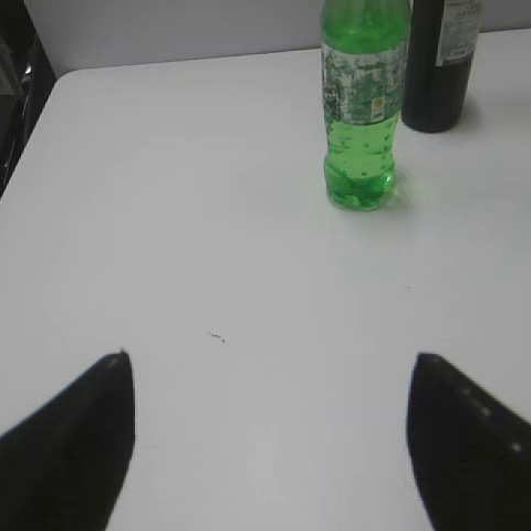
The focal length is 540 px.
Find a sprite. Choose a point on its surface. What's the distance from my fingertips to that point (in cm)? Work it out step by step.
Where the fingertips would meet: at (268, 396), depth ~ 12.0 cm
Sprite: at (365, 105), depth ~ 38.5 cm
Forward = object depth - fingertip depth = 38.5 - 12.0 = 26.5 cm
Right of the fingertips ~ 7.3 cm
Down from the fingertips ~ -13.4 cm
Total distance = sqrt(forward**2 + right**2 + down**2) = sqrt(26.5**2 + 7.3**2 + (-13.4)**2) = 30.6 cm
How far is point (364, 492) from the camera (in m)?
0.328
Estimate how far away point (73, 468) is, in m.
0.089
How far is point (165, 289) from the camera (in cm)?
44.0
